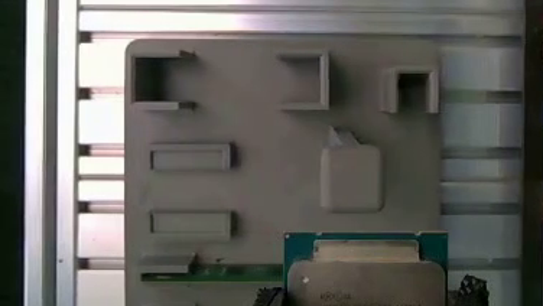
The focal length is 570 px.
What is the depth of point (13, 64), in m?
1.225
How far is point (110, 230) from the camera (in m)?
0.400
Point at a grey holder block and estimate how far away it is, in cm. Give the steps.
Pixel: (409, 87)
Opposite edges: (381, 90), (439, 90)
Size in the image = 439 − 381 = 58 px
True size ≈ 3.6 cm
Depth = focal length × true size ÷ size in the image = 570 × 3.6 ÷ 58 = 35.4 cm
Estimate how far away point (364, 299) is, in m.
0.153
